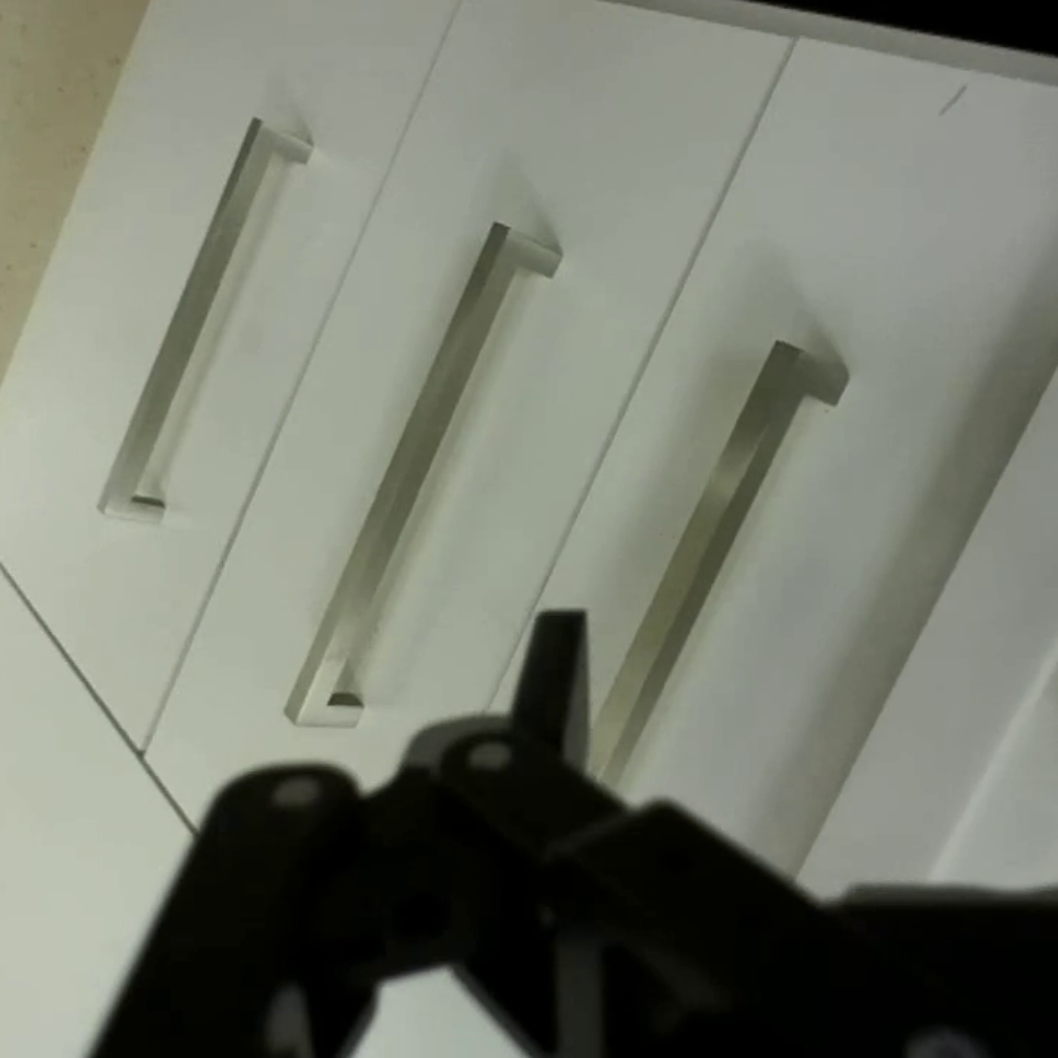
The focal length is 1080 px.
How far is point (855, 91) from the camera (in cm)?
39.7
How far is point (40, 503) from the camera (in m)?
0.76
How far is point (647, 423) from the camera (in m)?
0.42
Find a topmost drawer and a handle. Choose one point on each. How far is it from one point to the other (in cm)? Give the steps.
Topmost drawer: pixel (269, 85), depth: about 67.0 cm
Handle: pixel (328, 700), depth: about 48.4 cm
Difference across the image: about 36.6 cm
Depth difference = 67.0 - 48.4 = 18.6 cm
Distance = sqrt(difference across the image^2 + depth difference^2) = sqrt(36.6^2 + 18.6^2) = 41.1 cm
